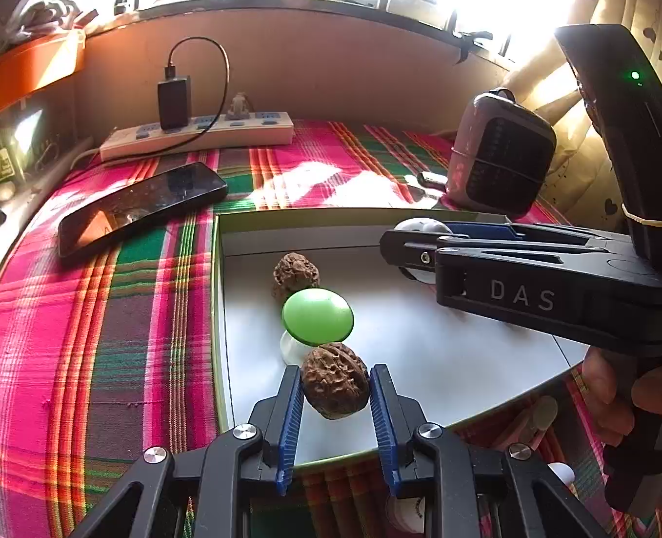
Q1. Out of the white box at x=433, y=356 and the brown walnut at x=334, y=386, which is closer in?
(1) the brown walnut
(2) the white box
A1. 1

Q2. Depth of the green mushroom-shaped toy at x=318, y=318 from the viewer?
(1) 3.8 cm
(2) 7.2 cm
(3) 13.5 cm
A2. 3

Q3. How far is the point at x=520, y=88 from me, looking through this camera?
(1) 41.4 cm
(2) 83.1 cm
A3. 1

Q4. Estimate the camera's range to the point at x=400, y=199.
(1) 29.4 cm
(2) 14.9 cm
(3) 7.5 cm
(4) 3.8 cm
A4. 1

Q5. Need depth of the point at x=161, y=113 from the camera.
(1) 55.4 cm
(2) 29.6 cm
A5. 2

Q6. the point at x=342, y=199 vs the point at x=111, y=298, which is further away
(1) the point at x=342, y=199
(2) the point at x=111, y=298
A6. 1

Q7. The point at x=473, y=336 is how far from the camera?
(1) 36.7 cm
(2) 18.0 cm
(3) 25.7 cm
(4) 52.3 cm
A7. 2

